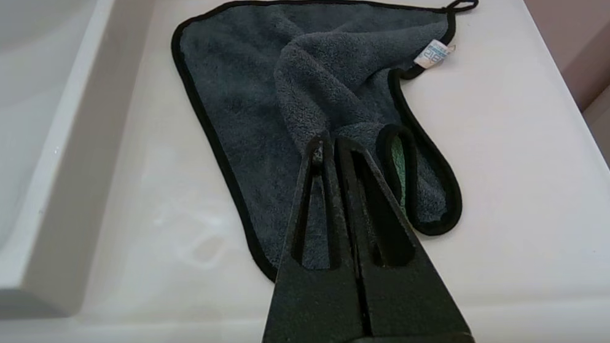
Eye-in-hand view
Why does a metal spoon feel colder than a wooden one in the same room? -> Metal carries heat away from your hand faster than wood does.
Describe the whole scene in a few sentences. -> A dark grey cloth with black edging lies on a glossy white surface, partly folded over and bunched up. A black gripper reaches in from the bottom of the view, with its tips at the cloth. A raised white edge runs down the left side.
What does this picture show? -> It shows a black gripper at a crumpled dark grey towel on a shiny white surface.
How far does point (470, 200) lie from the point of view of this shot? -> about 278 mm
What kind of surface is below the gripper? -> It is a smooth, shiny white surface, like a countertop.
